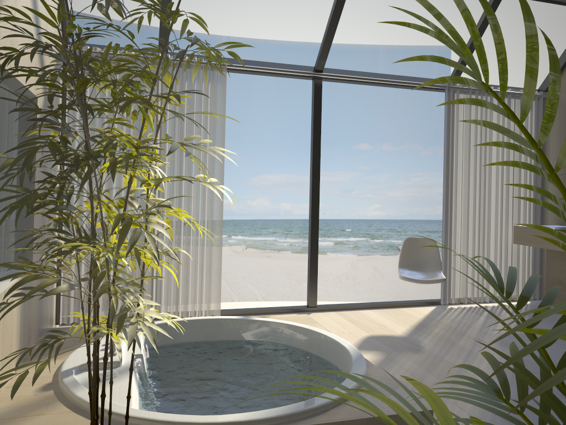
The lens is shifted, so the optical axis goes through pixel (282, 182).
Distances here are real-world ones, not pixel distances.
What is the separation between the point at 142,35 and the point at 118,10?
12945 mm

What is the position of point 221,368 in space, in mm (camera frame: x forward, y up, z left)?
(2841, -1077, 358)

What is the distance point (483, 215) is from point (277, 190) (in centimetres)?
1028

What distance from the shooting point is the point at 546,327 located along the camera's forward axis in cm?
397

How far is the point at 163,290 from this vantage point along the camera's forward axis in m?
3.87

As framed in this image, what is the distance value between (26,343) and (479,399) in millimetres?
2630

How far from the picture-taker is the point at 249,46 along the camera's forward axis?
5.65ft

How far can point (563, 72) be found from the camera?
483cm

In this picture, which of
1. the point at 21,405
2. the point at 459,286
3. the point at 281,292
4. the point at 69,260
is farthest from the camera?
the point at 281,292

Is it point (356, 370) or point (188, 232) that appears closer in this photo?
point (356, 370)

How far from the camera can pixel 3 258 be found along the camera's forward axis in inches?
91.8

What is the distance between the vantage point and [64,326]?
3.67m

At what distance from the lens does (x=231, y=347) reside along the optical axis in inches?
127

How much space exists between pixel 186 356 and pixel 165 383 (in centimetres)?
43

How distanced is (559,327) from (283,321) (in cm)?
321

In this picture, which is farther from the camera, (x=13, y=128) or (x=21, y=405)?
(x=13, y=128)

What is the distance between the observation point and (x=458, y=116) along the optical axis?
4.59 m

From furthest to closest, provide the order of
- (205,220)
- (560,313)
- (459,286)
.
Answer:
(459,286) → (205,220) → (560,313)

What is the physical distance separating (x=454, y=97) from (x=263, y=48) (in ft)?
35.5

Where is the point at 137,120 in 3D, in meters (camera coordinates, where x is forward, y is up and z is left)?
(3.75, 0.48, 1.11)

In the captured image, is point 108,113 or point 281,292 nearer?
point 108,113

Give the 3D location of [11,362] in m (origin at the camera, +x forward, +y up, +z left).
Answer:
(2.36, -0.86, 1.31)

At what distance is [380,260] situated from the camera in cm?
1490
